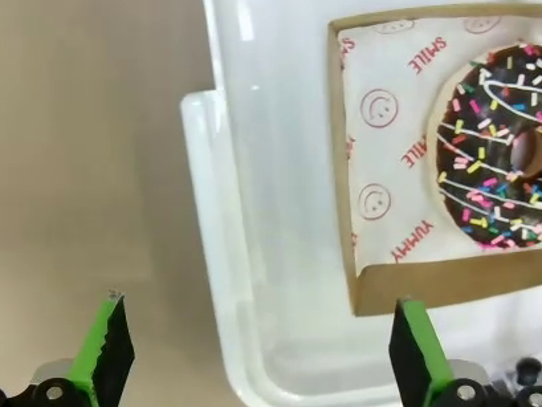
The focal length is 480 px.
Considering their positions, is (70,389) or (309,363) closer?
(70,389)

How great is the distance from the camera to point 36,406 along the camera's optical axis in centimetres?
9.7

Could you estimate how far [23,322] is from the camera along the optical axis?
261 millimetres

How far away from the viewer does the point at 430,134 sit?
206 mm

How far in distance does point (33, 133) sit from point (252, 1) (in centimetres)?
12.9

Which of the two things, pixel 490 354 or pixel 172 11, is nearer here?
pixel 172 11

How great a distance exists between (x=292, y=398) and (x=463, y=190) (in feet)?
0.46

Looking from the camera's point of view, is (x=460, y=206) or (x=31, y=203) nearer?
(x=460, y=206)

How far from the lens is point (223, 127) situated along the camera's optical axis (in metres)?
0.20

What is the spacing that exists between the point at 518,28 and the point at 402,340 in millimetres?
148

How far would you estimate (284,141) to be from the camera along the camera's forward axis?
0.22 metres

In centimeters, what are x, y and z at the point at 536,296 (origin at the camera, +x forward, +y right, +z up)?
(24.3, 15.1, -5.4)

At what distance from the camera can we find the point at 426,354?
0.386 feet

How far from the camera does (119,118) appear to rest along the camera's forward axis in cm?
22.3

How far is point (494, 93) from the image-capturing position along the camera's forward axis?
0.18 m

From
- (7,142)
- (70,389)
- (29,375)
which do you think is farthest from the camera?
(29,375)

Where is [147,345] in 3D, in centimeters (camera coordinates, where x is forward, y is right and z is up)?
(26.4, -7.0, -8.2)

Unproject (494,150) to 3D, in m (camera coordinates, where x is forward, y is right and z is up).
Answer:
(0.182, 0.092, 0.021)

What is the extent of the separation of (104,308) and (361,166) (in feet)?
0.43

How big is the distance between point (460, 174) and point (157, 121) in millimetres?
141

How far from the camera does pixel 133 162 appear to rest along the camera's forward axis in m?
0.23

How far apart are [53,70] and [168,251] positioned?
0.11m

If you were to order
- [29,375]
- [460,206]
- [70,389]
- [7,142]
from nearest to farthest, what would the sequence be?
[70,389], [460,206], [7,142], [29,375]
